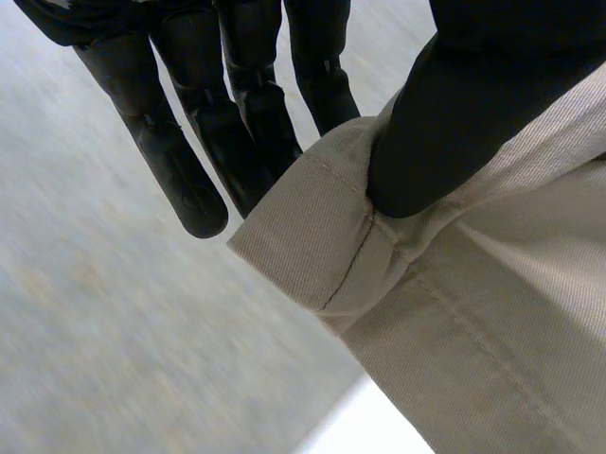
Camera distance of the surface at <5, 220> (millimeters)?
493 millimeters
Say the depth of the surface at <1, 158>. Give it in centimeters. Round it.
50 centimeters
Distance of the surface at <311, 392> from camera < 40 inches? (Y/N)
Y
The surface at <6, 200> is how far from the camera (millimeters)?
497 millimeters
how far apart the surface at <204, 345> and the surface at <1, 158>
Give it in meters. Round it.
0.38 meters
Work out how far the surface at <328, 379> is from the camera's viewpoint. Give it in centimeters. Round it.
60 centimeters
